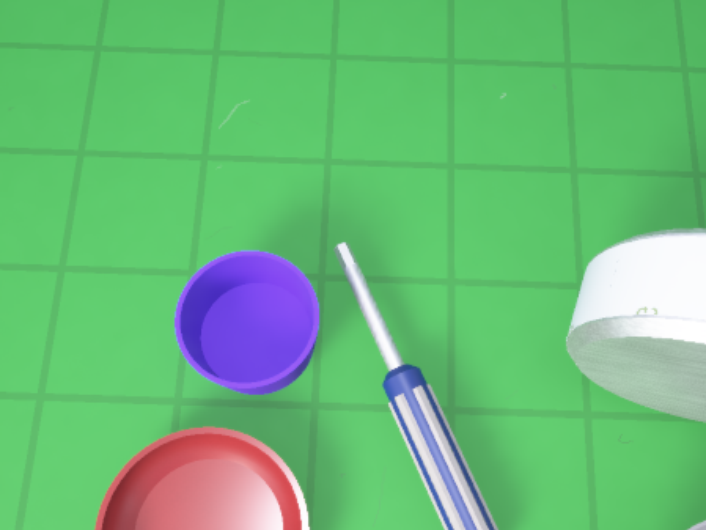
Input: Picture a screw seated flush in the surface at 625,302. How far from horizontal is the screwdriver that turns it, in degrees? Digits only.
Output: 34
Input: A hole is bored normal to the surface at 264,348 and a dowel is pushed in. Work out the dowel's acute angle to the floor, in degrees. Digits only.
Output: 90
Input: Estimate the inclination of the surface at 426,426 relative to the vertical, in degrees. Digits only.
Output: 84
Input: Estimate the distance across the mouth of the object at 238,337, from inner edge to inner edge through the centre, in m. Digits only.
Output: 0.05
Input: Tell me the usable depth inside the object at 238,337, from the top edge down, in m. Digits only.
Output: 0.02
